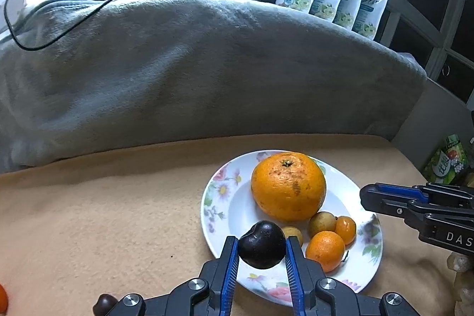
- Is it false that the orange fruit near x=287, y=182 is smaller than the dark round fruit near x=261, y=247 in real life?
[a] no
[b] yes
- [b]
- Is this statement true or false: the orange fruit near x=287, y=182 is smaller than the dark round fruit near x=261, y=247 in real life?
[a] false
[b] true
- [a]
